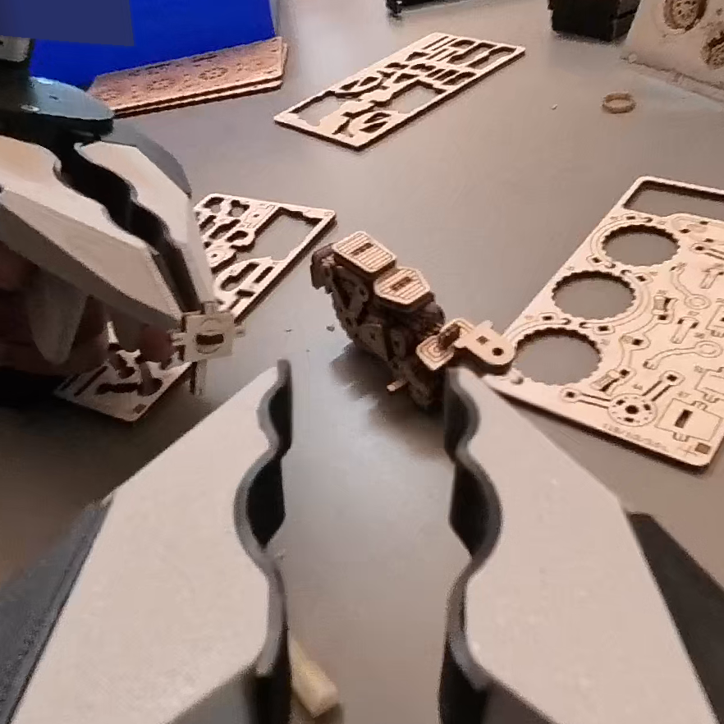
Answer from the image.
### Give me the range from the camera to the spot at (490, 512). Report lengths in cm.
9.3 centimeters, roughly.

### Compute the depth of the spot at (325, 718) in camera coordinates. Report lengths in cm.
It's roughly 17.4 centimeters from the lens.

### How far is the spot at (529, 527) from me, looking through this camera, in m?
It's 0.088 meters away.

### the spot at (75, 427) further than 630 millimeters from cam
no

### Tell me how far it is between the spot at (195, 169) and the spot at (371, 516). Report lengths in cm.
approx 30.9 centimeters

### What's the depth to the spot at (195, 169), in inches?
Roughly 17.7 inches from the viewpoint.

